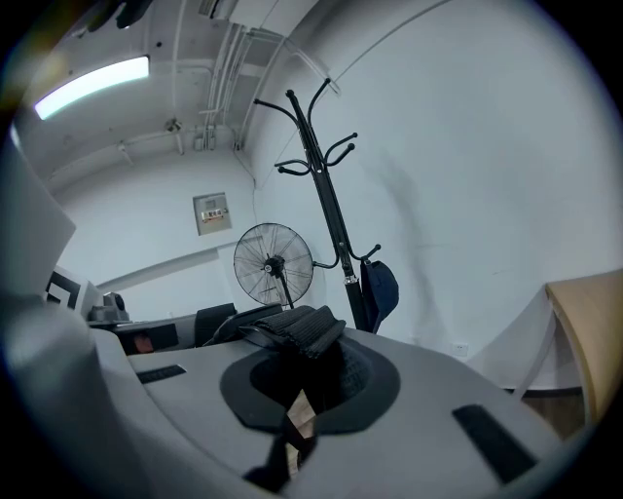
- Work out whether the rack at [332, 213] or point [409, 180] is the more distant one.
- point [409, 180]
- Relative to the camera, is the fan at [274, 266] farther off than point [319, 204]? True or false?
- true
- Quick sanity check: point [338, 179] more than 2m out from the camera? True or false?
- false
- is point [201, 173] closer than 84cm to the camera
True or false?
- false
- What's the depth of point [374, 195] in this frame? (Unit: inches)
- 30.4in
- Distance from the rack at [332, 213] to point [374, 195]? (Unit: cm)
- 44.9cm
